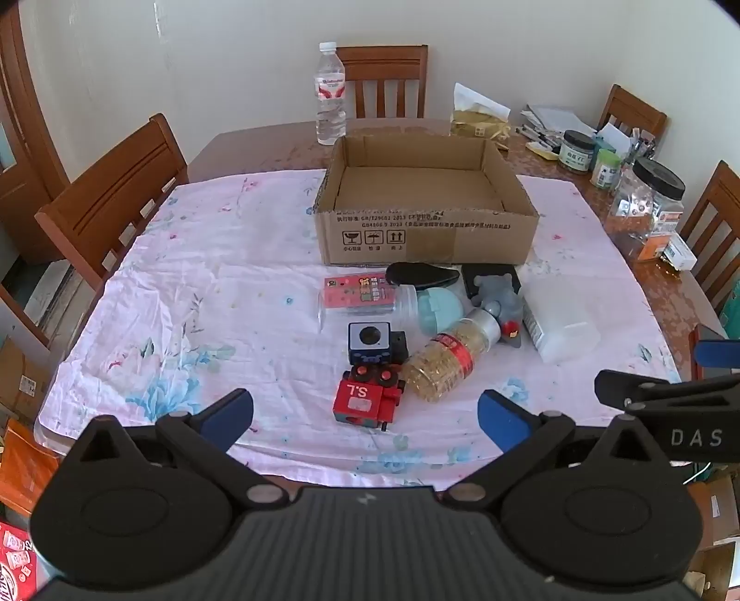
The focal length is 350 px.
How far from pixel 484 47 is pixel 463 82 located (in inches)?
7.64

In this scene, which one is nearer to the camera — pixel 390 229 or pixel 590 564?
pixel 590 564

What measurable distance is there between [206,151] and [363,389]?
0.711 meters

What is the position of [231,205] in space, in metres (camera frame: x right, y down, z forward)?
(-0.212, -0.166, 0.502)

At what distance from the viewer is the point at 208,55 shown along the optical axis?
104.3 centimetres

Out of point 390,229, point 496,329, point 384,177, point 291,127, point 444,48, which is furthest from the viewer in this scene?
point 444,48

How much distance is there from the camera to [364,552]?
0.145ft

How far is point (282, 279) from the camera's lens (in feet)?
1.292

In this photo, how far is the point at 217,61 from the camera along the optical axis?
1.070m

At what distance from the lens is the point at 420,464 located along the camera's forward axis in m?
0.255

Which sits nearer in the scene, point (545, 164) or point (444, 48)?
point (545, 164)

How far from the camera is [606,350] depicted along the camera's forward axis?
1.024 feet

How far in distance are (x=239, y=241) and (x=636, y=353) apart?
0.524 m

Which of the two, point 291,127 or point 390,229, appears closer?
point 390,229

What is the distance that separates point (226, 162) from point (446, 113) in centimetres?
107.7

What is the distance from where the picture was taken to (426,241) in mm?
371

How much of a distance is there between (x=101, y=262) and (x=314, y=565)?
640 mm

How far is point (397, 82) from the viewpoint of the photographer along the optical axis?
1.164 metres

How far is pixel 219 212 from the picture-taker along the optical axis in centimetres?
49.4

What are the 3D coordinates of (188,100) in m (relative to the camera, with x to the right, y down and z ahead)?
(-0.795, -0.946, 1.188)

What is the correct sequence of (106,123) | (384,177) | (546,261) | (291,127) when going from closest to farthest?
(546,261)
(384,177)
(291,127)
(106,123)

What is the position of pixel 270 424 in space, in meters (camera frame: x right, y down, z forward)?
(-0.082, 0.099, 0.281)

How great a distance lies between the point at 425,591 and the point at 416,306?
27.1cm
